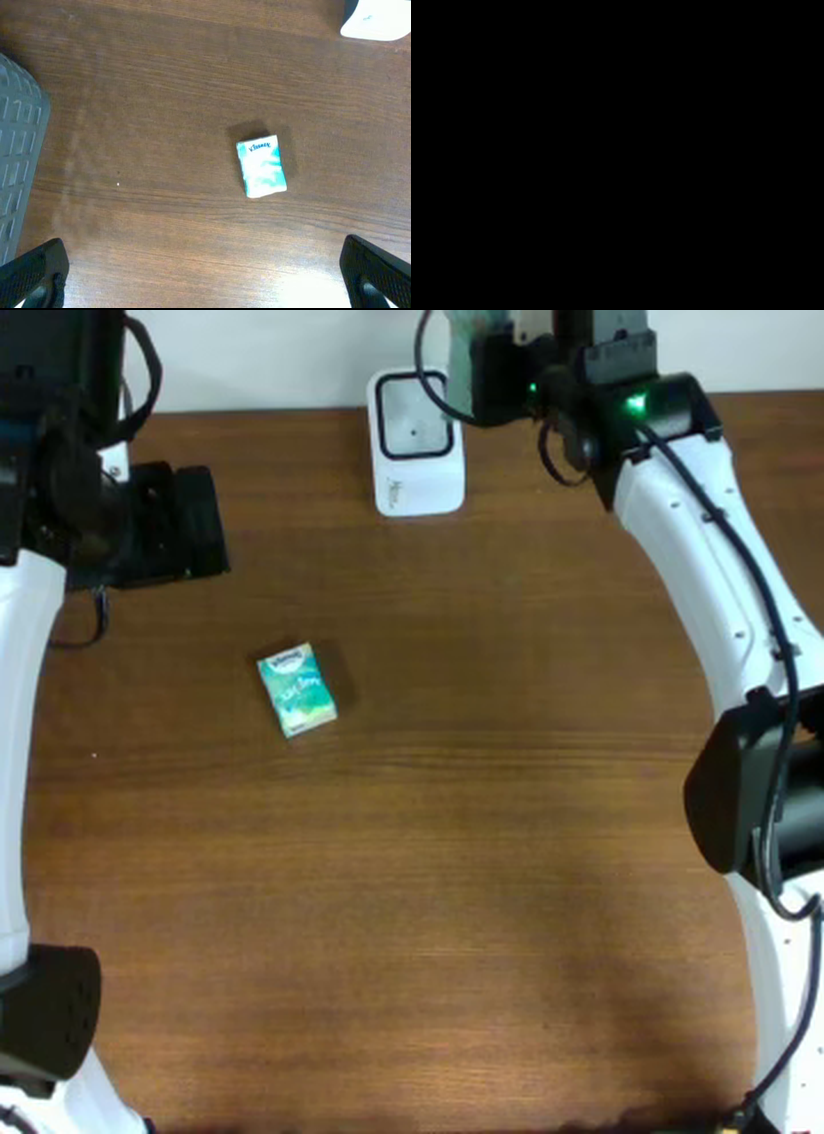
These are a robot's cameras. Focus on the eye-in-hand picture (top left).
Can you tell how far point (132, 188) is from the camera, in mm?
Approximately 389 mm.
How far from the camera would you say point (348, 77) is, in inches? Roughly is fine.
Approximately 15 in.
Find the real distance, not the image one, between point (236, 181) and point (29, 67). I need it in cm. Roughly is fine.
Approximately 33 cm.
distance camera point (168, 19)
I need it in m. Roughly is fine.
Approximately 0.39 m.
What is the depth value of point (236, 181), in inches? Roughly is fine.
Approximately 15 in.
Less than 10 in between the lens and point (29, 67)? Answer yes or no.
No.
